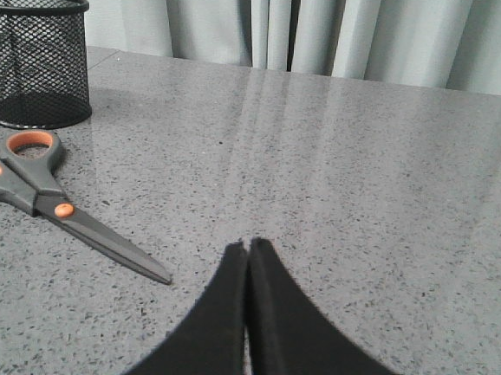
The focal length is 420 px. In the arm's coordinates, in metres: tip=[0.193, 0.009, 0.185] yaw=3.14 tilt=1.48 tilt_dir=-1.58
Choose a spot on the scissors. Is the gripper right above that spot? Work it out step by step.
Scissors: pixel (22, 182)
Going straight down, the gripper lands: below the image
Offset right in the image ≈ -0.135 m
Offset up in the image ≈ 0.142 m
Image right, in the arm's axes = (cos(yaw), sin(yaw)) = (cos(3.14), sin(3.14)) = (-1.000, 0.002)
Image up, in the arm's axes = (-sin(yaw), cos(yaw)) = (-0.002, -1.000)
Move = offset right × image right + offset up × image up = -0.135 × (-1.000, 0.002) + 0.142 × (-0.002, -1.000) = (0.135, -0.142) m
Goal = tip + move = (0.193, 0.009) + (0.135, -0.142) = (0.328, -0.133) m
Length of the move = √(0.135² + (-0.142)²) = 0.196 m
Lined up (within 0.02 m)? 0.196 ≥ 0.02, so no
